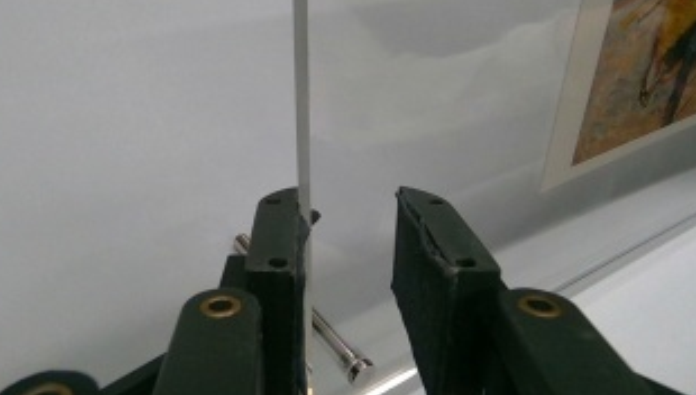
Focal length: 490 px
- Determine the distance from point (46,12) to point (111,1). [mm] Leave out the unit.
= 33
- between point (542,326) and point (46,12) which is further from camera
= point (46,12)
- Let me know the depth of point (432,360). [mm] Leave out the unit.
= 89
